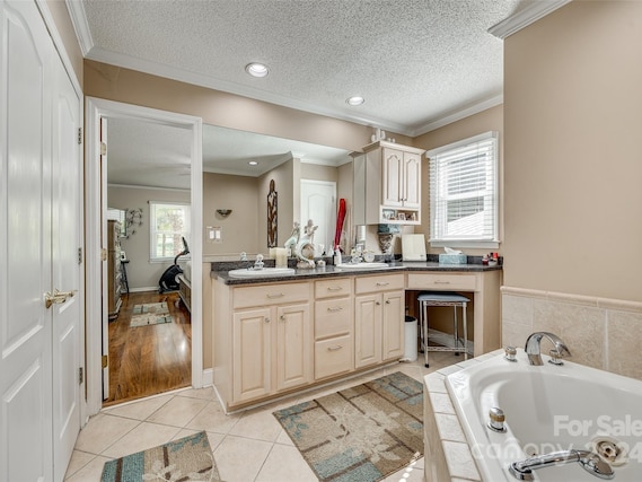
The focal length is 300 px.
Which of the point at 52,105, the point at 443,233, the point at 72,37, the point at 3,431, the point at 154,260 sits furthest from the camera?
the point at 154,260

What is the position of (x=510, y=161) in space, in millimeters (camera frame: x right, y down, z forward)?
(1177, -493, 1894)

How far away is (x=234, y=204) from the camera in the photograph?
2582 millimetres

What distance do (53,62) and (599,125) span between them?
258cm

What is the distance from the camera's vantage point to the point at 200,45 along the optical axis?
194cm

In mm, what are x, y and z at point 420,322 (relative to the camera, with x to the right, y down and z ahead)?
(1097, 906, 3339)

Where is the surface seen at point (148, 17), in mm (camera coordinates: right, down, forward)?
(-1015, -1308, 1687)

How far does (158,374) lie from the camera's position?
2.49 m

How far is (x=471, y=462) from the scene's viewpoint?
85cm

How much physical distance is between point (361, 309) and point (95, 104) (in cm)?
243

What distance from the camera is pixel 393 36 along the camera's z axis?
1.93 meters

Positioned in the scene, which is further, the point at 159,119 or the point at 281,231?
the point at 281,231

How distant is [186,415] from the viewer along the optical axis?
1917 mm

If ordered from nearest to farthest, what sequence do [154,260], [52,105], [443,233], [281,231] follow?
1. [52,105]
2. [281,231]
3. [443,233]
4. [154,260]

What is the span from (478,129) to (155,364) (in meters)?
3.83

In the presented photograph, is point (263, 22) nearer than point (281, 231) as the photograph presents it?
Yes

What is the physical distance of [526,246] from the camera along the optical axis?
1.84 metres

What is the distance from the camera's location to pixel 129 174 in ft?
16.8

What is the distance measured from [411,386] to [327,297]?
0.96m

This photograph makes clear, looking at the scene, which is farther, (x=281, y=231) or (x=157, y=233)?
(x=157, y=233)

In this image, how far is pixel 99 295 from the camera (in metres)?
1.95

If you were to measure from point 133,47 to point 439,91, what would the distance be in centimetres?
243

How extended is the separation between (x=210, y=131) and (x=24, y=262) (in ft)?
5.66
